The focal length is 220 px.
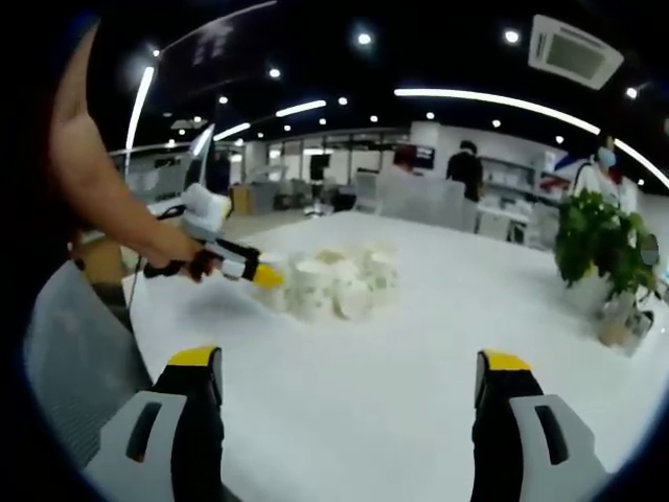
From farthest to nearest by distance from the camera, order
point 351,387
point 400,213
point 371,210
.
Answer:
point 371,210 > point 400,213 > point 351,387

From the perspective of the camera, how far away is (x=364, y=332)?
12.40 inches

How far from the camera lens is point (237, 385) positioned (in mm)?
199

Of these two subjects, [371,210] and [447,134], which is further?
[447,134]

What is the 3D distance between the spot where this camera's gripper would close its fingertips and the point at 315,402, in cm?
12.9

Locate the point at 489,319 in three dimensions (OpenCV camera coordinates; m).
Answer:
(0.265, 0.121, 0.333)

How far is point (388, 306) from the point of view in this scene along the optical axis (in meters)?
0.383

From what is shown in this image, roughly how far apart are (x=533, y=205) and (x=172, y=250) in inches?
212.06

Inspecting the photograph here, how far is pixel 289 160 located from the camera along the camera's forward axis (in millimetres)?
5312

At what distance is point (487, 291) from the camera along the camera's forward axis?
17.22 inches

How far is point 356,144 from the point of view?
17.504ft

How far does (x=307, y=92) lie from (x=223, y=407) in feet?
15.736

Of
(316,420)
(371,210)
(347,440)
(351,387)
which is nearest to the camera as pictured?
(347,440)

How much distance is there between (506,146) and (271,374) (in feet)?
18.060

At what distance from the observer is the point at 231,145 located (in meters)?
4.846

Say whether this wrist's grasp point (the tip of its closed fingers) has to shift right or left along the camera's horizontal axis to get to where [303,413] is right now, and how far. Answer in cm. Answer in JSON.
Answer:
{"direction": "left", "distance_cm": 5.4}

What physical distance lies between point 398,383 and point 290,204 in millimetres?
5695

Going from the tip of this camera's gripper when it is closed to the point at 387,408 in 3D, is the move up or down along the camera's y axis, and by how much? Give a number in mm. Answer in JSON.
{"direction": "down", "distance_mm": 107}

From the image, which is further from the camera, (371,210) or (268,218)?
(268,218)

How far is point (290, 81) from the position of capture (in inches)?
118.14

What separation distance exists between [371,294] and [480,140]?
17.302 ft

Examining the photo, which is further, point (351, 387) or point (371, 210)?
point (371, 210)

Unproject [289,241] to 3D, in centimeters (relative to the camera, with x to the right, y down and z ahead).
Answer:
(-19.0, -4.4, 72.6)

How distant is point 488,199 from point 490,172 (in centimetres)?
62.7

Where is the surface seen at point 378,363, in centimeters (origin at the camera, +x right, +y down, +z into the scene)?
(4.2, 13.9, 25.5)

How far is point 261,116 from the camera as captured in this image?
4.372 meters

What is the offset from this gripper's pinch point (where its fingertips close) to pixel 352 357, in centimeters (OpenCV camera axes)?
(-0.2, 7.8, 13.7)
